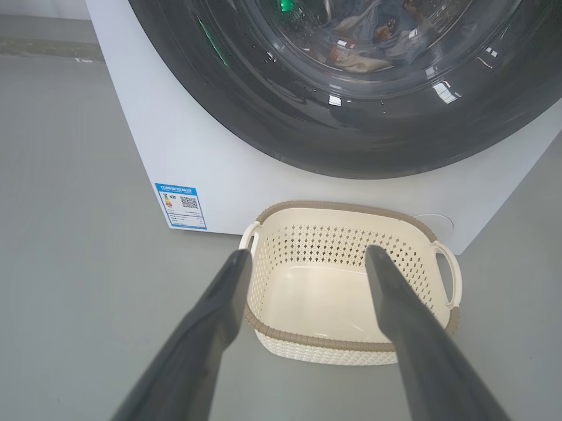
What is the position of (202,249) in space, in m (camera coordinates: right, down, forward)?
(-0.143, 0.073, 0.550)

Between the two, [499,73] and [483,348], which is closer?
[499,73]

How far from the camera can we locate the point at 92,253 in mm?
541

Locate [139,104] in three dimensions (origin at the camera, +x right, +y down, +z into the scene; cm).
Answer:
(-17.4, -13.2, 37.2)

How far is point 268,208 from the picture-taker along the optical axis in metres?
0.438

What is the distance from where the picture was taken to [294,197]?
46.1 centimetres

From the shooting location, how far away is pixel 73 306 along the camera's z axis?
47.4 cm

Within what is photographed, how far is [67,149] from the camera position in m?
0.737

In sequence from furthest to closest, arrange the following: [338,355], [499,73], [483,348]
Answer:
1. [483,348]
2. [338,355]
3. [499,73]

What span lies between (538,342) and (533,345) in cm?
1.4

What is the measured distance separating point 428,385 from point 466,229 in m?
0.500

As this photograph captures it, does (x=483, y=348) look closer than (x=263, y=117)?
No

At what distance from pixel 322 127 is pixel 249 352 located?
1.088 feet

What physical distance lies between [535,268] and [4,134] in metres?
1.283

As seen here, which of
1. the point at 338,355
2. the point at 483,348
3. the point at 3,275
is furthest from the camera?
the point at 3,275

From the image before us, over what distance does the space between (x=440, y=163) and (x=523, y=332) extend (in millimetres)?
352

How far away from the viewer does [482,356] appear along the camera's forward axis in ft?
1.319

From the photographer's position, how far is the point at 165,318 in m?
0.460

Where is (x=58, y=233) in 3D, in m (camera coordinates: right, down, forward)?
(-0.410, 0.042, 0.572)

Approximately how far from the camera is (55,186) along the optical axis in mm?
655

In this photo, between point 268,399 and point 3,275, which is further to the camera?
point 3,275

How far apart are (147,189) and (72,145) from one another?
26.7 cm

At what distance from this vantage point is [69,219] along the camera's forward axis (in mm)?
595
